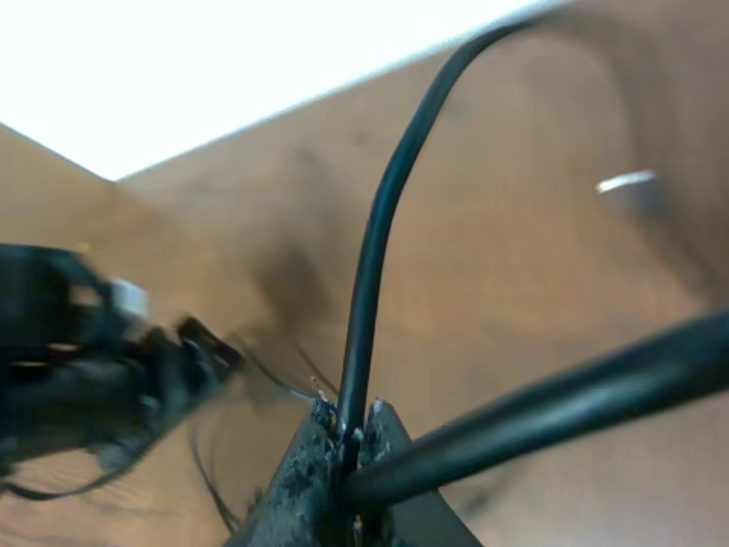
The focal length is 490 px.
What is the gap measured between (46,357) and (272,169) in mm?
451

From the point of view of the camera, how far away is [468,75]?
546 mm

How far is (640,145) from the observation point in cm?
40.9

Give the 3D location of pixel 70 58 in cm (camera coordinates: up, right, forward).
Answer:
(29.5, -40.4, 65.0)

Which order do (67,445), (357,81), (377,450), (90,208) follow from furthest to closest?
1. (90,208)
2. (357,81)
3. (67,445)
4. (377,450)

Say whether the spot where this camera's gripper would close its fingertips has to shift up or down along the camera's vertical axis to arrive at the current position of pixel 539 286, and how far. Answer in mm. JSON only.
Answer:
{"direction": "up", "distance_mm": 24}

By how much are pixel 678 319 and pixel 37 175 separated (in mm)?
969

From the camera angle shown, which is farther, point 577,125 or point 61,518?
point 61,518

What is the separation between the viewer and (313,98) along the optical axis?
2.191 feet

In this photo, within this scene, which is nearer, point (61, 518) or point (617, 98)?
point (617, 98)

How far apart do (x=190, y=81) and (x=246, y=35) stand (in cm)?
13.1

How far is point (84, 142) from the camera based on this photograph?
83.9 centimetres

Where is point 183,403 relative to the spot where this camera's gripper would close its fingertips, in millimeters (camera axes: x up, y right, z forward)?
(-60, -128, 259)

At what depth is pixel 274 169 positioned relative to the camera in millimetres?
679

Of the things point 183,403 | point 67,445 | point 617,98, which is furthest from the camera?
point 617,98

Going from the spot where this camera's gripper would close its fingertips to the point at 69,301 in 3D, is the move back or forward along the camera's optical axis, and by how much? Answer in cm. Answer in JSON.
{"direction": "forward", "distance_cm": 19.5}

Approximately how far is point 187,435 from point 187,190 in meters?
0.404

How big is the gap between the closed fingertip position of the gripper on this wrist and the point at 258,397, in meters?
0.456

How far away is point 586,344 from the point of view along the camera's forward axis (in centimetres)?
37.0

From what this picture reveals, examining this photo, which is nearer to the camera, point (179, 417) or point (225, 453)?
point (179, 417)

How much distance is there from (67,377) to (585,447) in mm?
339

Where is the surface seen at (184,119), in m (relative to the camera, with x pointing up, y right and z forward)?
(0.237, -0.278, 0.743)

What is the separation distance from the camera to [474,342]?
1.371 ft

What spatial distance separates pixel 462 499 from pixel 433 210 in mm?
264

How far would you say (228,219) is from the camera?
0.693 m

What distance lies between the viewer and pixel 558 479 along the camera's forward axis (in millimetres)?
345

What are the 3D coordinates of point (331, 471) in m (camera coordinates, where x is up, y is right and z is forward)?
(-0.029, -0.005, 0.071)
